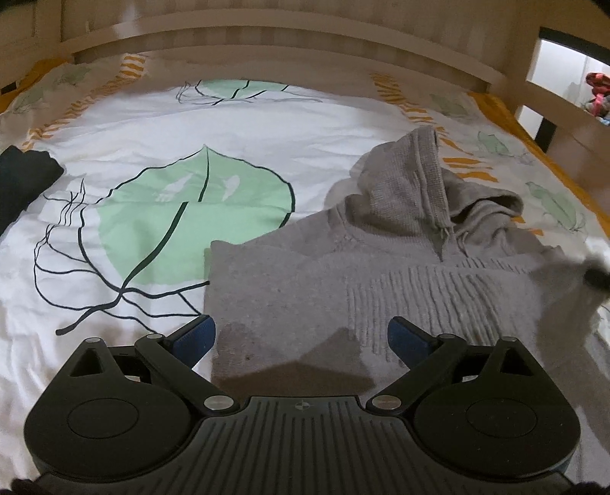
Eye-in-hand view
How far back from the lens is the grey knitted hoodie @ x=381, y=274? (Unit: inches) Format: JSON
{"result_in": 8.2}

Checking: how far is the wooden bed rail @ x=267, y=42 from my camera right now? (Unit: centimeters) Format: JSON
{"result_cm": 73.1}

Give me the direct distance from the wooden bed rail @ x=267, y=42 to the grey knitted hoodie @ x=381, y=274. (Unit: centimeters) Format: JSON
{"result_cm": 90.3}

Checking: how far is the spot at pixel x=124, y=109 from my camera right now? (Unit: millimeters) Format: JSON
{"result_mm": 450}

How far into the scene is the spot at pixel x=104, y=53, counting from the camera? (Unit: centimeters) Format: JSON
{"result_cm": 63.5}

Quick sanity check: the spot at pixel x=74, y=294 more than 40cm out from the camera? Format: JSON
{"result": false}

